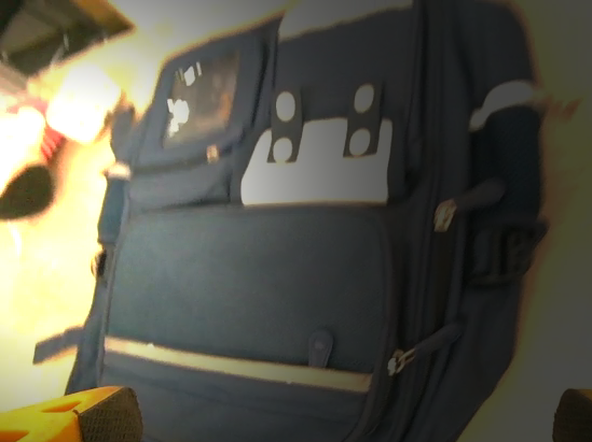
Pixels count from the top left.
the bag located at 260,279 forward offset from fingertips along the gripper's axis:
164 millimeters
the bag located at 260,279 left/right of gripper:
left
